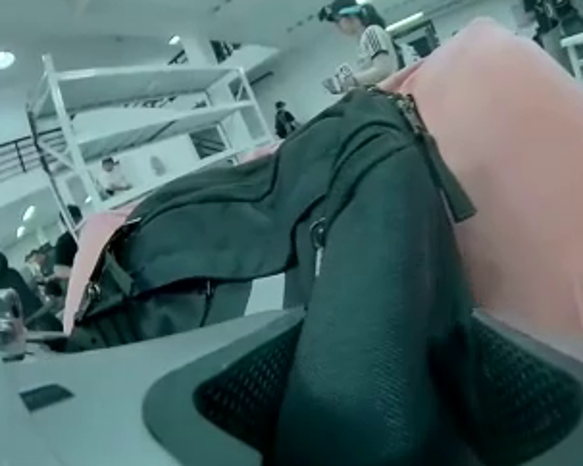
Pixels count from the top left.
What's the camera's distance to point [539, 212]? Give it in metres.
Roughly 0.135 metres
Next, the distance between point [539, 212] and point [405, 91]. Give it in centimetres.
Roughly 18.2 centimetres
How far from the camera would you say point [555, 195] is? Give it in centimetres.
Roughly 12.8 centimetres
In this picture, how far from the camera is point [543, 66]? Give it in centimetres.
Roughly 13.9 centimetres
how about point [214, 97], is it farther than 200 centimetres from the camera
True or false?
True
